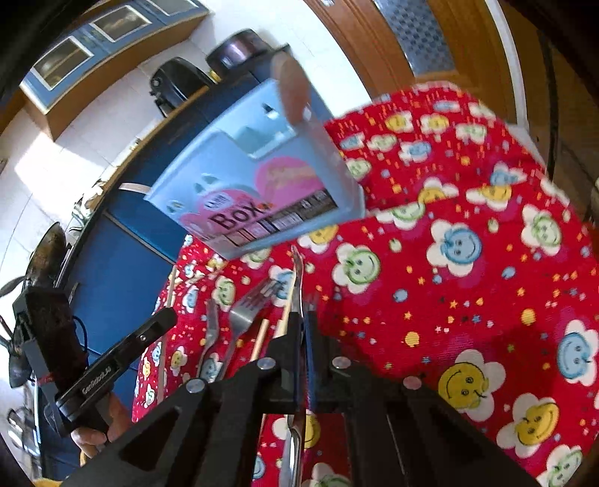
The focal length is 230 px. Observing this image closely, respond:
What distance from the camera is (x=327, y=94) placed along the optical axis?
1130 millimetres

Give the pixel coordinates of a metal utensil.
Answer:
[298,277]

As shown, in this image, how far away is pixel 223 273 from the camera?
9.98 inches

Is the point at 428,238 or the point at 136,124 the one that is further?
the point at 136,124

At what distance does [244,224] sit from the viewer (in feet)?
0.706

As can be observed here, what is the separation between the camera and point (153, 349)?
291 millimetres

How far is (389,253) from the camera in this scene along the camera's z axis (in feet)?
0.502

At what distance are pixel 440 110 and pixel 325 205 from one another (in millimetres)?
218

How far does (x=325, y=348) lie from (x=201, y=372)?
7.24 inches

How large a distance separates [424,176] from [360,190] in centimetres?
6.7

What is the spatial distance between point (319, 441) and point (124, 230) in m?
0.687

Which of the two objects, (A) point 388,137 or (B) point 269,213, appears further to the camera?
(A) point 388,137

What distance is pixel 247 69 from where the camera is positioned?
2.441 ft

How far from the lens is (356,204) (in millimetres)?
199

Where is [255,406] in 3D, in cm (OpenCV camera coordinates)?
(-1.4, 4.6, 6.1)

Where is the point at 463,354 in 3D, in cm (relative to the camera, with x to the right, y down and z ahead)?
(8.9, 5.1, 9.3)

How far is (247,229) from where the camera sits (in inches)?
8.70

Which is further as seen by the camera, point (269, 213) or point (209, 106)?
point (209, 106)
